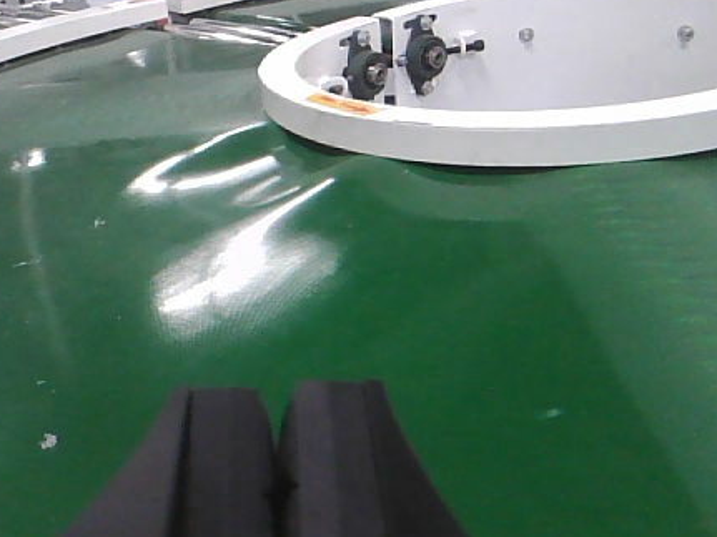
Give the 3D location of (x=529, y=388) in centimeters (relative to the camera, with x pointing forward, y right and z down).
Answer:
(38.8, 7.8, 5.4)

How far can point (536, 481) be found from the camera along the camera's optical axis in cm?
33.5

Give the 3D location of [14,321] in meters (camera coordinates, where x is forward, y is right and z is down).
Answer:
(0.471, -0.203, 0.032)

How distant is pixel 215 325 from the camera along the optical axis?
1.488 ft

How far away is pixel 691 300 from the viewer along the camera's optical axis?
0.448 m

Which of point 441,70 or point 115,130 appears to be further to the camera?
point 441,70

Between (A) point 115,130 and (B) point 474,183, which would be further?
(A) point 115,130

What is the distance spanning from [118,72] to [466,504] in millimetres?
871

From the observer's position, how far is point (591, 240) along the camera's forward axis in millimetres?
517

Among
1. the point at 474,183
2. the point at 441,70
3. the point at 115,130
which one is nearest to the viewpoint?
the point at 474,183

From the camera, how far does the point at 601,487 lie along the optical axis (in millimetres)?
330

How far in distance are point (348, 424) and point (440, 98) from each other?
3.444ft

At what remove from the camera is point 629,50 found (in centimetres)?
109.2

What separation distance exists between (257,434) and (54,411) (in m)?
0.318

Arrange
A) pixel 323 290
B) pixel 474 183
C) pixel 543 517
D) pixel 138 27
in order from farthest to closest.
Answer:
pixel 138 27 > pixel 474 183 > pixel 323 290 > pixel 543 517

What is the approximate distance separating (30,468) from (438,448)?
17.8 centimetres

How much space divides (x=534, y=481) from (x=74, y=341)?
25.6cm

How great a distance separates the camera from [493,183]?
60.7 centimetres

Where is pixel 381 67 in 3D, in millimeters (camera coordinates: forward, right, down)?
(1006, 29, -248)

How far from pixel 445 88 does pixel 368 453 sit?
41.55 inches

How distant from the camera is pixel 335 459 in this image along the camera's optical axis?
99 mm

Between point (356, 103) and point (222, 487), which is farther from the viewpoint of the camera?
point (356, 103)

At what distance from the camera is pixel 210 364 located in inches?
16.51
